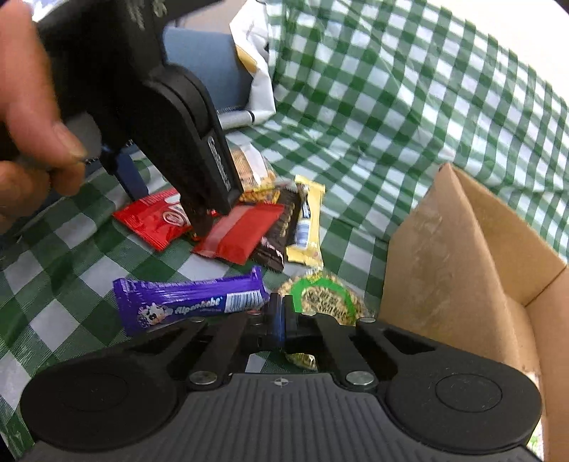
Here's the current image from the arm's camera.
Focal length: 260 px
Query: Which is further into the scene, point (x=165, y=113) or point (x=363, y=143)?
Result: Point (x=363, y=143) is further.
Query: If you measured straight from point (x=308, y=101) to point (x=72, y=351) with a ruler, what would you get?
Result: About 537 mm apart.
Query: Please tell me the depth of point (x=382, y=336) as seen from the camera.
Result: The camera is 76 mm from point (x=382, y=336).
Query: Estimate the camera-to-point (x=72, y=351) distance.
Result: It's 122 mm away.
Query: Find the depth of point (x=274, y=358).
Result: 179 mm from the camera.
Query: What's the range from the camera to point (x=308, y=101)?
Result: It's 483 mm away.
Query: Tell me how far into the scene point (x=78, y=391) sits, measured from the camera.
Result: It's roughly 40 mm from the lens.
